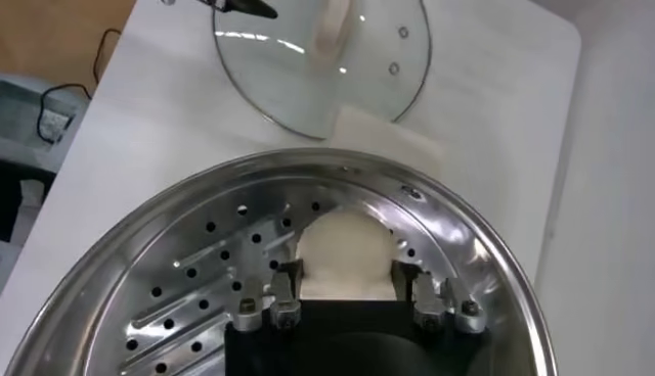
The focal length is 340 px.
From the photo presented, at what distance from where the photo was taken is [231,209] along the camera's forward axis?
250mm

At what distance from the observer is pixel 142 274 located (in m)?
0.236

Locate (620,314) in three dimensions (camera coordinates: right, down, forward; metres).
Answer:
(0.310, 0.134, 0.356)

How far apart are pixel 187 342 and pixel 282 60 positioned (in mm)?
324

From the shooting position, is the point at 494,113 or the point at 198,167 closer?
the point at 198,167

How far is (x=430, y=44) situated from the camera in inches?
17.87

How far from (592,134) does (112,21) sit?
49.96 inches

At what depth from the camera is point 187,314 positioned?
0.738ft

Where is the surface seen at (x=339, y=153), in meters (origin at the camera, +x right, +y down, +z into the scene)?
(0.006, -0.025, 0.232)

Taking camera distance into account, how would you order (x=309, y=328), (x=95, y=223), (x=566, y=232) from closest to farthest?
1. (x=309, y=328)
2. (x=95, y=223)
3. (x=566, y=232)

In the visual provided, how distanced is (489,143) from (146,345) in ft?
1.486

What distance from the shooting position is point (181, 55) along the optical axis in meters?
0.391

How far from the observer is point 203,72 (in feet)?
1.291

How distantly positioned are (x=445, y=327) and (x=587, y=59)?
0.571 metres

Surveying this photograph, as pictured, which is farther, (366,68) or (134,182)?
(366,68)

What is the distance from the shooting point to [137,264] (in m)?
0.231

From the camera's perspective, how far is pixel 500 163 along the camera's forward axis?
0.466 m

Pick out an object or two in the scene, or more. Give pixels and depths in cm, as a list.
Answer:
- cover [308,60]: 41.7 cm
